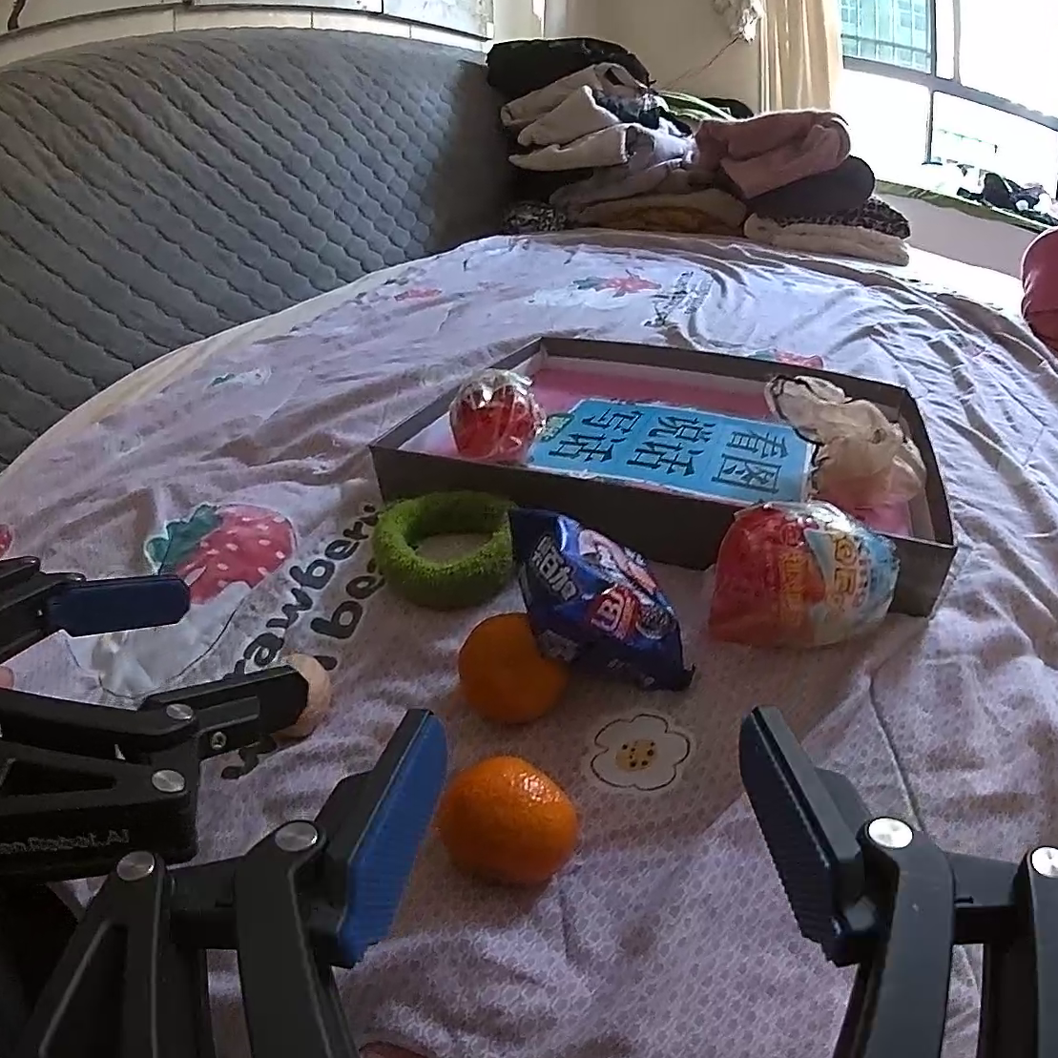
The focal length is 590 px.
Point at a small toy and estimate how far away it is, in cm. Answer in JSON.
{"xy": [494, 414], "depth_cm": 30.6}
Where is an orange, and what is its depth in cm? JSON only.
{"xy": [505, 823], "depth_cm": 14.4}
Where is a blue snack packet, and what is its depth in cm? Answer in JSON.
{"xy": [600, 612], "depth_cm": 18.4}
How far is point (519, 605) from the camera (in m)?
0.241
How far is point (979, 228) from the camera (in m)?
1.987
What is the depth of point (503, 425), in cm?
30.6
